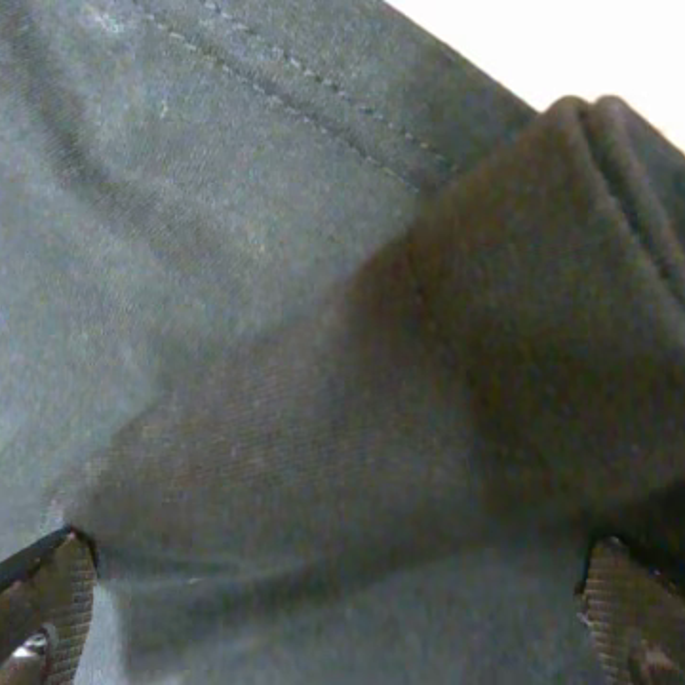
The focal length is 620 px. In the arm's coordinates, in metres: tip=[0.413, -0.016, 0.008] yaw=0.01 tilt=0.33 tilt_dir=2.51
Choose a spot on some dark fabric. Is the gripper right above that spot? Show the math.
Dark fabric: pixel (109, 215)
Where the gripper would land: (355, 529)
Error right in the image ≈ -0.049 m
Error up in the image ≈ 0.051 m
Image right, in the arm's axes = (cos(yaw), sin(yaw)) = (cos(0.01), sin(0.01)) = (1.000, 0.010)
Image up, in the arm's axes = (-sin(yaw), cos(yaw)) = (-0.010, 1.000)
Move = error right · image right + error up · image up = -0.049 · (1.000, 0.010) + 0.051 · (-0.010, 1.000) = (-0.050, 0.051) m
Target = tip + move = (0.413, -0.016) + (-0.050, 0.051) = (0.363, 0.035) m
Distance to move = √((-0.050)² + 0.051²) = 0.071 m
Lined up (within 0.02 m)? 0.071 ≥ 0.02, so no
